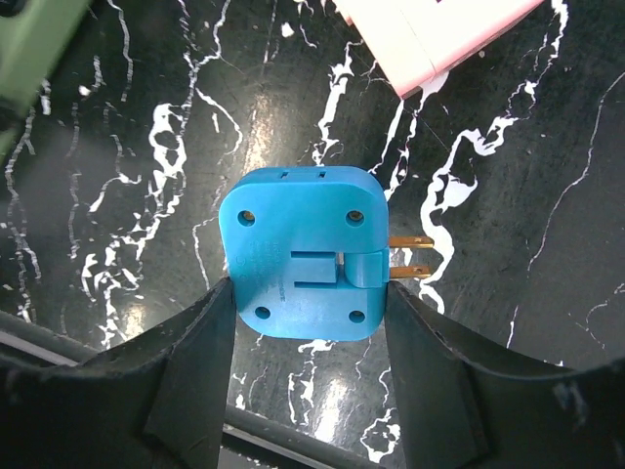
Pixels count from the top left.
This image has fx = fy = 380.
**Question:** Determine whether the spot at pixel (239, 63) is positioned at a distance of less than 380 mm from the camera.
A: Yes
B: No
**Answer:** A

**Question:** Kindly provide the distance between the spot at pixel (270, 190) and the pink block @ (439, 29).
A: 176 mm
B: 83 mm
**Answer:** B

**Question:** What distance is the spot at pixel (300, 366) from the camera at?
A: 264 mm
B: 1113 mm
C: 129 mm
D: 542 mm
**Answer:** A

**Question:** What's the distance from my viewpoint to the spot at pixel (270, 190)?
A: 241 mm
B: 121 mm
C: 60 mm
**Answer:** B

**Question:** What's the z-distance of the blue plug @ (303, 254) from the camera?
A: 240 mm
B: 131 mm
**Answer:** B

**Question:** Is the spot at pixel (206, 308) more in the foreground than the pink block @ (439, 29)?
A: Yes
B: No
**Answer:** A

**Question:** Report the depth value at the spot at pixel (105, 180).
A: 465 mm
B: 254 mm
**Answer:** B

